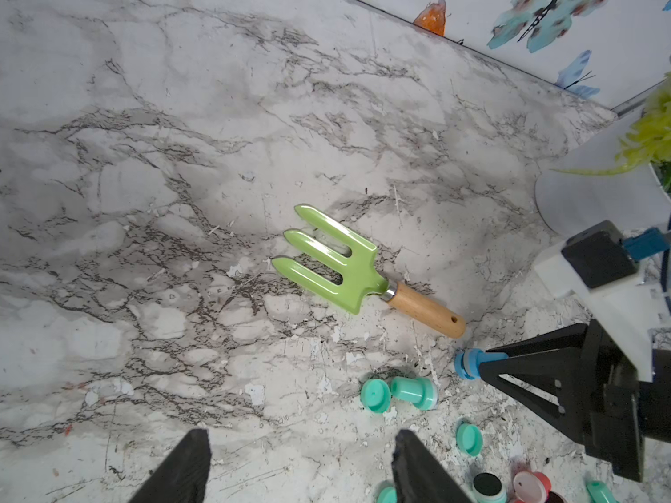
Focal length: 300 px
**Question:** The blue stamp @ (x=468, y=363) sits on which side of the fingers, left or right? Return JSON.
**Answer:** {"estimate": "right"}

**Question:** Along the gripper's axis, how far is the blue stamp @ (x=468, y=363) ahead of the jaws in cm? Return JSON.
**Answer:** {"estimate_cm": 14.7}

